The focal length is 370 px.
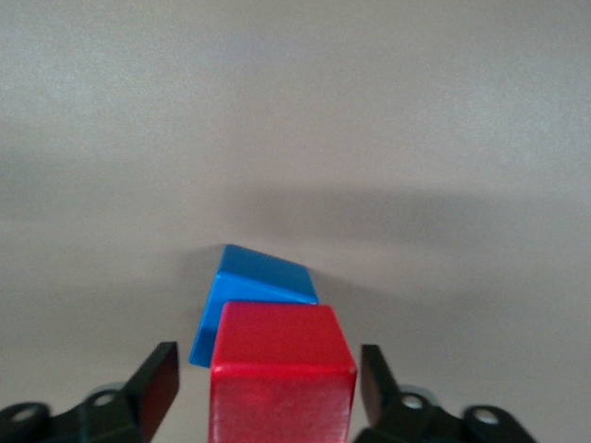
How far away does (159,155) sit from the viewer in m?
0.197

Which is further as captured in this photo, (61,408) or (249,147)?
(61,408)

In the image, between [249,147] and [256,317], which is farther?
[249,147]

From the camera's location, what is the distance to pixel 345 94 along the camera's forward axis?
7.80 inches

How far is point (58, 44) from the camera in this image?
0.182 m

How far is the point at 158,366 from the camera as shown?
0.432 ft

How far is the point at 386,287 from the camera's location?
8.83 inches

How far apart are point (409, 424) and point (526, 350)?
0.634 ft

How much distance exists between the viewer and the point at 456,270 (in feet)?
0.741

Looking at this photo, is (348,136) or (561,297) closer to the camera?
(348,136)

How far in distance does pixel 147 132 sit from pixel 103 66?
3.8 cm

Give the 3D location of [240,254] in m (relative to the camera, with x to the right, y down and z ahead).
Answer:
(-0.030, 0.018, 0.200)

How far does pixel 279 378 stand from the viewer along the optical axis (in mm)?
122

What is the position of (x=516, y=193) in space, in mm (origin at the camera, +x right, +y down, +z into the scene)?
(133, -17, 218)

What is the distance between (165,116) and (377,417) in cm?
17.0

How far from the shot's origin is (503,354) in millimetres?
242

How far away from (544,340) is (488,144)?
5.51 inches
